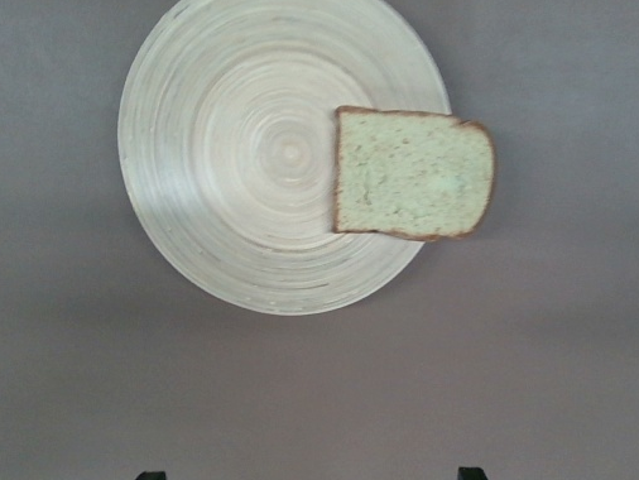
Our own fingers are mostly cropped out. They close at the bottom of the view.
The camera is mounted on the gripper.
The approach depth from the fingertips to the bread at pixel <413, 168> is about eleven inches.
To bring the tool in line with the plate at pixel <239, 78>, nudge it left.
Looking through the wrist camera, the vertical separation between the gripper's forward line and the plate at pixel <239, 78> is nine inches up.
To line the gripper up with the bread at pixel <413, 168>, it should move three inches to the right and six inches up.
